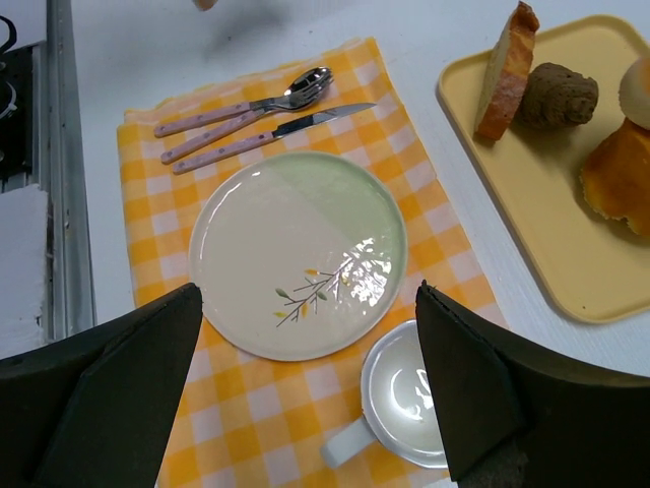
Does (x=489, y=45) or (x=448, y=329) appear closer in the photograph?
(x=448, y=329)

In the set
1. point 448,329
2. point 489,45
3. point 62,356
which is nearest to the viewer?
point 62,356

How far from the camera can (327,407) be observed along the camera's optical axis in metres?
0.333

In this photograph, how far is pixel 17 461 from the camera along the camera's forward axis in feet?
0.207

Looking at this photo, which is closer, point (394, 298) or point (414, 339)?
point (414, 339)

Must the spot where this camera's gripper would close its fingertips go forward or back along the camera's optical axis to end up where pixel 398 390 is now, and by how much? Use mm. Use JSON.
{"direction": "forward", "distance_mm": 175}

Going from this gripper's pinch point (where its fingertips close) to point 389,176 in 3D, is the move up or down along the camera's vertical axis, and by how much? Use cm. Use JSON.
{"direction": "up", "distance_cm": 9.1}

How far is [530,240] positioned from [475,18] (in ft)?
0.951

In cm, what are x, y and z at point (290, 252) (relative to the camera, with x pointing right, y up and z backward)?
(-3.3, -0.2, -38.5)

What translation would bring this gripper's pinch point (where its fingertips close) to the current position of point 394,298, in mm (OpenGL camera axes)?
(68, -26, -204)

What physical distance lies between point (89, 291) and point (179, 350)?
34.8cm

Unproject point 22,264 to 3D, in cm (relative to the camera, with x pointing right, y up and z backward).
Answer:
(-32.4, -1.6, -42.1)

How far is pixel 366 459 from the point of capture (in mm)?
315

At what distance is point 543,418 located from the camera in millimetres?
66

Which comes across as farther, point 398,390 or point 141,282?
point 141,282

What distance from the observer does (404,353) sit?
288 millimetres

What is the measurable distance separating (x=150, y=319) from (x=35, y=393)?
0.141 ft

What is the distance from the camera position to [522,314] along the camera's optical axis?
1.140 ft

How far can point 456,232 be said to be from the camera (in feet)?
1.205

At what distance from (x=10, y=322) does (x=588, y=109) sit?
1.897ft

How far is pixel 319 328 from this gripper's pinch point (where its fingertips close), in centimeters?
21.3

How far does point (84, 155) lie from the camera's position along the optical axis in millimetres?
469

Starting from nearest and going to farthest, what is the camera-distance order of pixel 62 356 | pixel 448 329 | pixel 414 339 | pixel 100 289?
pixel 62 356 < pixel 448 329 < pixel 414 339 < pixel 100 289

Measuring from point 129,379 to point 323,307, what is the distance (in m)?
0.273

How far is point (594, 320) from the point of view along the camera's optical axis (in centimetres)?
33.2

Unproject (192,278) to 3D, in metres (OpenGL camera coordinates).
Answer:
(-0.129, -0.027, -0.385)

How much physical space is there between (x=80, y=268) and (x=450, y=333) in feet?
1.423
